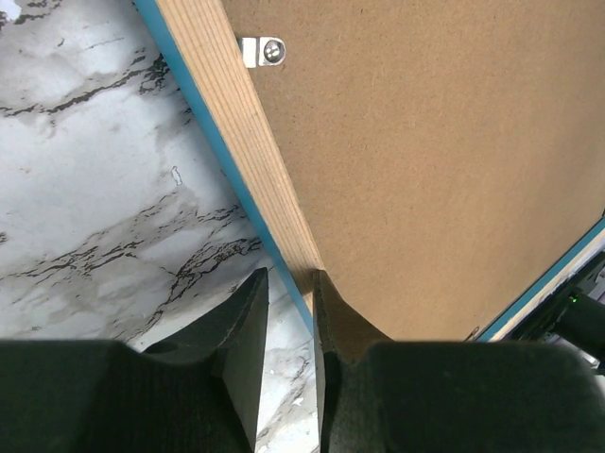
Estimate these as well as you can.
- Please estimate the fingertips' distance from the wood rail at (x=236, y=123).
Options: 6.7 cm | 1.9 cm | 12.5 cm | 3.6 cm
- 6.7 cm
- the depth at the metal turn clip at (x=263, y=51)?
Options: 5.7 cm | 20.6 cm | 3.0 cm | 10.9 cm
- 10.9 cm
- What's the sideways correction so the jaws line up with the metal turn clip at (x=263, y=51)?
- 0.6 cm left
